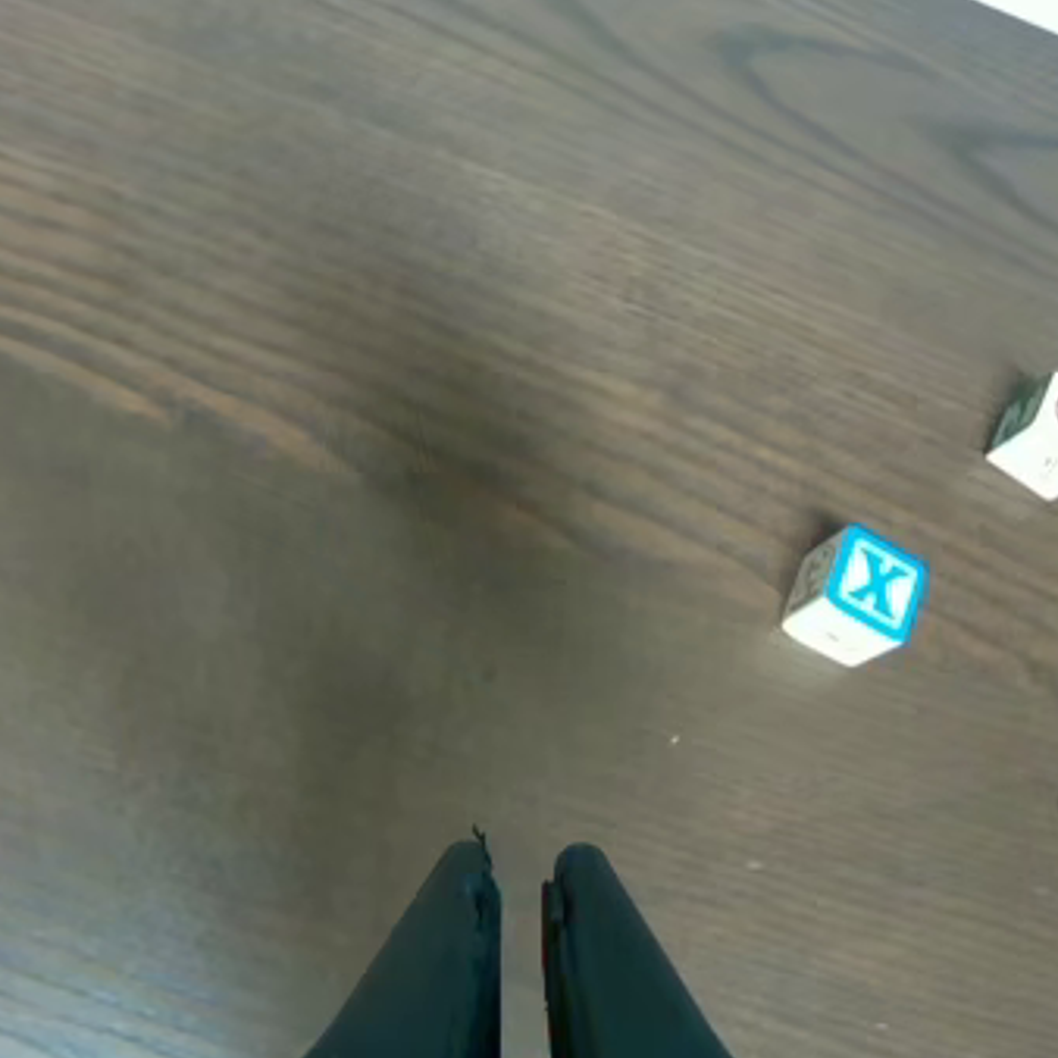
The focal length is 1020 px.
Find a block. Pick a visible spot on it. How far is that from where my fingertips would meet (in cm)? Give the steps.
Where the fingertips would meet: at (513, 896), depth ~ 9.5 cm
Block: at (862, 583), depth ~ 31.6 cm
Forward = object depth - fingertip depth = 31.6 - 9.5 = 22.1 cm
Right of the fingertips ~ 10.6 cm
Down from the fingertips ~ -1.9 cm
Straight-line distance = sqrt(forward**2 + right**2 + down**2) = sqrt(22.1**2 + 10.6**2 + (-1.9)**2) = 24.6 cm
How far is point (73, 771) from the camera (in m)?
0.274
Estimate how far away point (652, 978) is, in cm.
6.7
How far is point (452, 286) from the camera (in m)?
0.359
